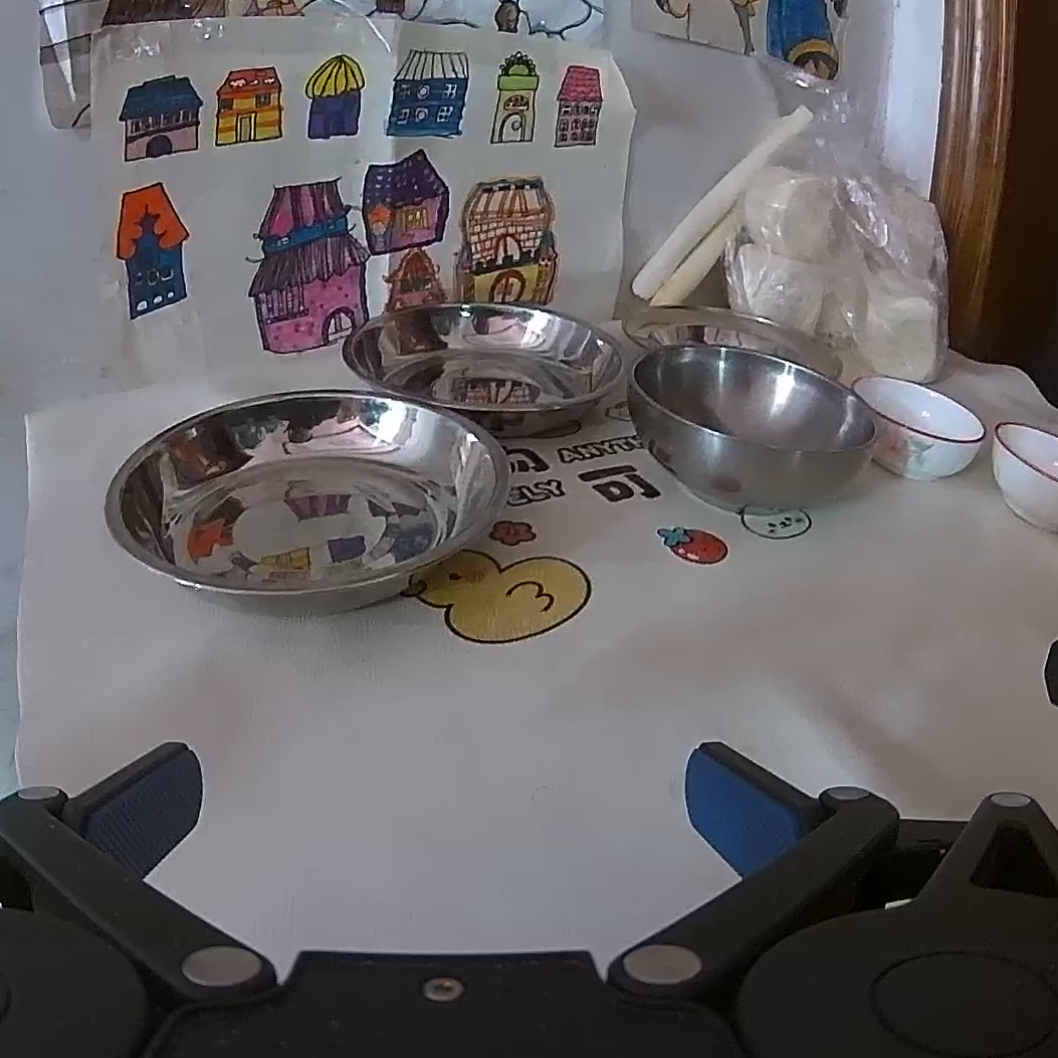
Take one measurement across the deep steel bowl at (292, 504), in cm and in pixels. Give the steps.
Actual size ≈ 15.7 cm
Edge pixels: (105, 512), (507, 492)
Apparent size = sqrt((507 - 105)^2 + (512 - 492)^2) = 402 px
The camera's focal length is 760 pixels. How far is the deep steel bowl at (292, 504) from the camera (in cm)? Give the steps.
Distance from the camera = focal length * actual size / apparent size = 760 * 15.7 / 402 = 29.7 cm
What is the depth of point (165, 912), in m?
0.066
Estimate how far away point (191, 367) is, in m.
0.447
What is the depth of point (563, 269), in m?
0.520
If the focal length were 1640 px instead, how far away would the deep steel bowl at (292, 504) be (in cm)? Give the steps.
Distance from the camera = focal length * actual size / apparent size = 1640 * 15.7 / 402 = 64.0 cm
